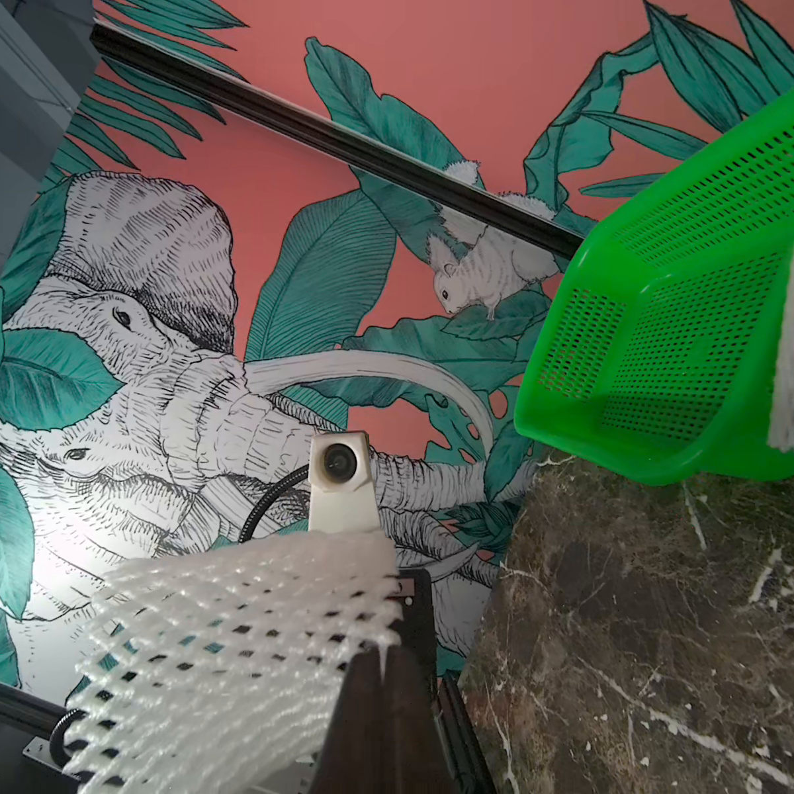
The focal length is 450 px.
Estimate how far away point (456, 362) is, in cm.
76.6
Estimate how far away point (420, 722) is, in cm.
6.8
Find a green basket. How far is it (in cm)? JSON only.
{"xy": [647, 384], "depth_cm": 48.9}
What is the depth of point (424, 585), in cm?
25.9
